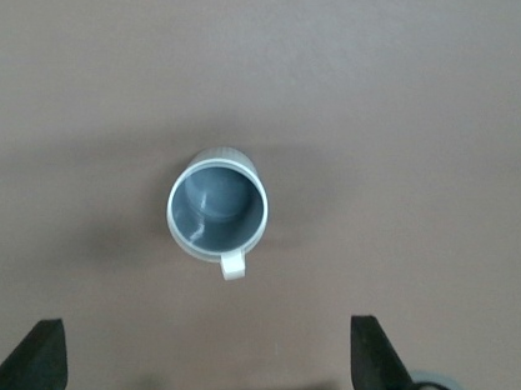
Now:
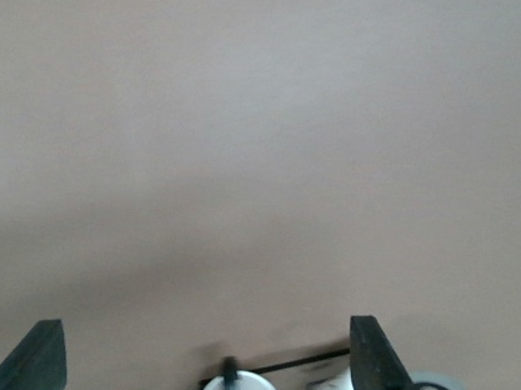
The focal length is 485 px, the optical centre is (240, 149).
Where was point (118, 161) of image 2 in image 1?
[57, 148]
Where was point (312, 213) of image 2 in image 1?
[295, 234]
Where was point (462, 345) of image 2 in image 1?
out of view
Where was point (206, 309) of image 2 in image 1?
[154, 334]
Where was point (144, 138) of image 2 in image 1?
[92, 121]
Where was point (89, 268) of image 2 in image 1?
[15, 272]
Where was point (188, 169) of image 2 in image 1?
[144, 165]
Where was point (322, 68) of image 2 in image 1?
[328, 54]
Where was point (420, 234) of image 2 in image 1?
[425, 273]
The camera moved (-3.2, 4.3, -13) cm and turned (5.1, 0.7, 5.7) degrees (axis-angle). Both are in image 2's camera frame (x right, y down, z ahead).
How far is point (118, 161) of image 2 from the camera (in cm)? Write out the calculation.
Same point in image 1: (57, 148)
Lens distortion: small
Corrected for the turn = (57, 148) rotated by (-5.1, -0.7, -5.7) degrees = (52, 210)
Disparity in x = 52 − 118 = -66 px
Pixels from centre = 52 − 240 = -188 px
Depth = (focal length × move right − pixels from centre × move ahead) / disparity = (485 × (-3.2) − (-188) × (-13)) / (-66) = (-1552 − 2444) / (-66) = -3996 / (-66) = 60.5 cm
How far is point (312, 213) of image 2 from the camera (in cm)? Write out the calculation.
Same point in image 1: (295, 234)
Lens distortion: small
Corrected for the turn = (295, 234) rotated by (-5.1, -0.7, -5.7) degrees = (301, 273)
Disparity in y = 273 − 213 = 60 px
Pixels from centre = 273 − 149 = 124 px
Depth = (focal length × move down − pixels from centre × move ahead) / disparity = (485 × 4.3 − 124 × (-13)) / 60 = (2085.5 − (-1612)) / 60 = 3697.5 / 60 = 61.6 cm
